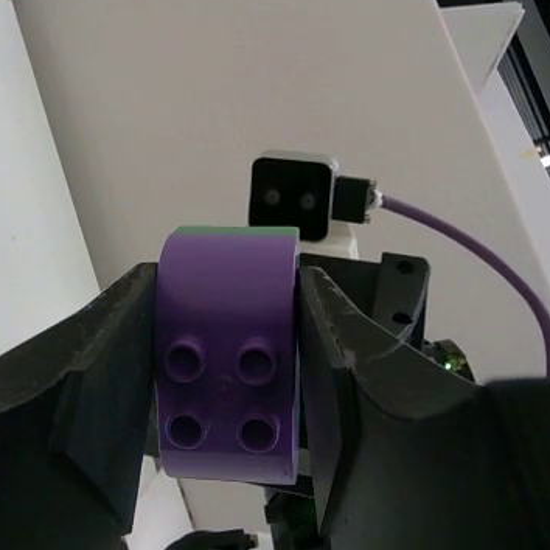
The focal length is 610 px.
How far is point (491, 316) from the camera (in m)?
0.76
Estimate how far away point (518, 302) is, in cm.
75.5
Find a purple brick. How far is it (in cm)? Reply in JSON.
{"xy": [227, 358], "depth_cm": 13.3}
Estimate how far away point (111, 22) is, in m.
0.85
